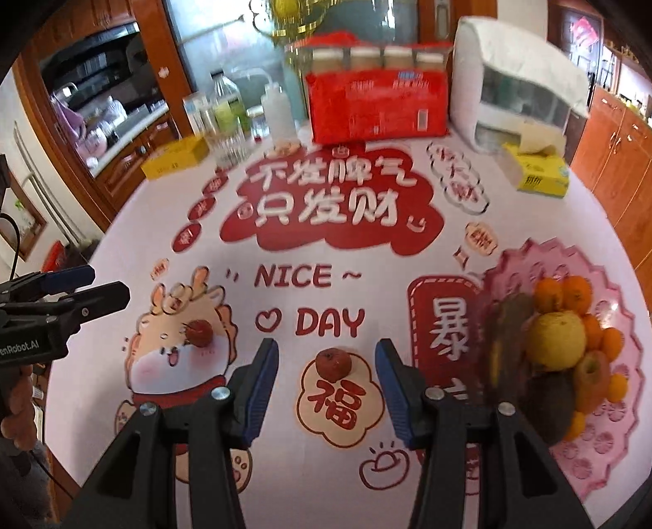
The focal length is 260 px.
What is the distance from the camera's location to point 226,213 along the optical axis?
0.38 metres

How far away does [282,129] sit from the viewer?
1.661 ft

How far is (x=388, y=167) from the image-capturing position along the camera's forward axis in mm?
402

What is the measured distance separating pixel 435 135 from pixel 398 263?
0.36m

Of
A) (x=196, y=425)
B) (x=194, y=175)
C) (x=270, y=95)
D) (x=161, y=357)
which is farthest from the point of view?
(x=194, y=175)

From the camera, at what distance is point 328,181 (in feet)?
1.30

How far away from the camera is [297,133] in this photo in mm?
528

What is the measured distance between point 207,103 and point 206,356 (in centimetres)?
63.8

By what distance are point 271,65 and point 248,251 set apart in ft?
1.70

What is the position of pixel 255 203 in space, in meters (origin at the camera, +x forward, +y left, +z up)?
(0.386, 0.111, 0.098)

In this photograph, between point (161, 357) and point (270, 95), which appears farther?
point (270, 95)

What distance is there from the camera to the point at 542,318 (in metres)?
0.17

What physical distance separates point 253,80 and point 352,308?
0.54 m

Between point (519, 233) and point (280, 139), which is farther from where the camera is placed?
point (280, 139)

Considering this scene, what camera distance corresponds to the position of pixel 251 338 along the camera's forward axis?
0.25 meters

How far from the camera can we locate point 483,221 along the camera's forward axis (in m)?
0.31

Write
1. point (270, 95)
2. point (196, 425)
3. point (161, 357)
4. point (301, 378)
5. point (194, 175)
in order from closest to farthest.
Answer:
point (196, 425) < point (301, 378) < point (161, 357) < point (270, 95) < point (194, 175)

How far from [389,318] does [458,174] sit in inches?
11.82

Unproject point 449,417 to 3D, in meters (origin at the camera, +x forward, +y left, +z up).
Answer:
(0.061, -0.038, -0.046)

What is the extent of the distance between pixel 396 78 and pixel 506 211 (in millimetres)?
298

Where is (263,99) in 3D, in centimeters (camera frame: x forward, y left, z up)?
(45.0, 13.3, 35.5)

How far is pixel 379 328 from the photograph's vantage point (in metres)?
0.24

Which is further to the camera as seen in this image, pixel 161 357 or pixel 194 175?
pixel 194 175
